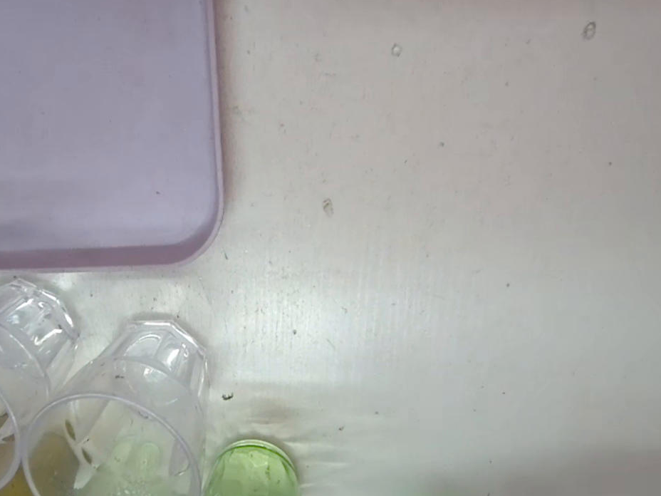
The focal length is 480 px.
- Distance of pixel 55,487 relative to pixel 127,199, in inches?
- Approximately 5.6 in.
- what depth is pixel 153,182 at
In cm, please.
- About 24.0 cm from the camera.
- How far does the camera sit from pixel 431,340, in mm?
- Estimated at 280 mm.
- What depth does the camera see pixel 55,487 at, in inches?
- Somewhere near 8.0 in.
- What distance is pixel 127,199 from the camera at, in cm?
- Looks like 24.1 cm.
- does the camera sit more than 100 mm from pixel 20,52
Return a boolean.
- True
